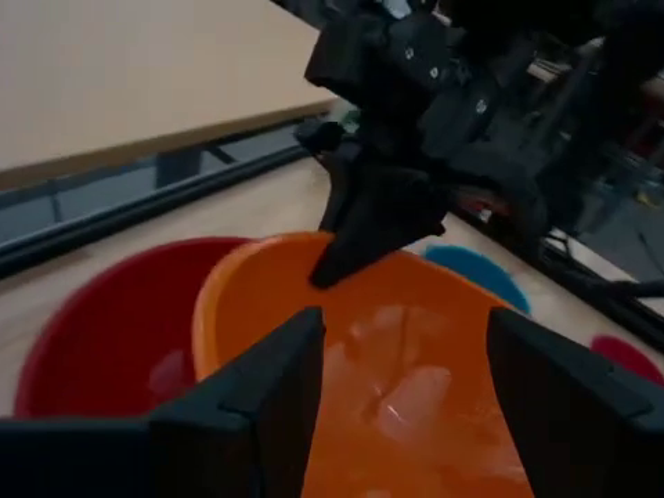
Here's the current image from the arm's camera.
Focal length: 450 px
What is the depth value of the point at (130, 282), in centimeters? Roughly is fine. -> 34 centimeters.
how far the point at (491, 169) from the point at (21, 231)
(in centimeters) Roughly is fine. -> 44 centimeters.
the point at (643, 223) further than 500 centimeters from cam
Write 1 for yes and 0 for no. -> 0
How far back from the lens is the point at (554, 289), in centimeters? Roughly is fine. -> 69 centimeters.
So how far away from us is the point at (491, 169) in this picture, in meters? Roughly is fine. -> 0.19 meters.
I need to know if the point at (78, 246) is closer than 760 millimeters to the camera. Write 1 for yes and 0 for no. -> 1
